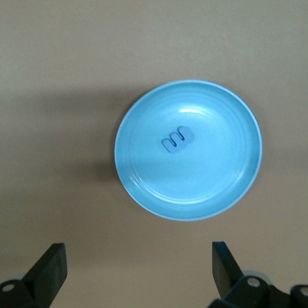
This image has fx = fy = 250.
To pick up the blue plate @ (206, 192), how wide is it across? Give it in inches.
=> 7.7 in
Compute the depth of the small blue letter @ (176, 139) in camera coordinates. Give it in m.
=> 0.339 m
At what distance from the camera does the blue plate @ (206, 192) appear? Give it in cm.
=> 36.4 cm
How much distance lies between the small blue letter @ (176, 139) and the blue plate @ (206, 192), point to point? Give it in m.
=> 0.093 m
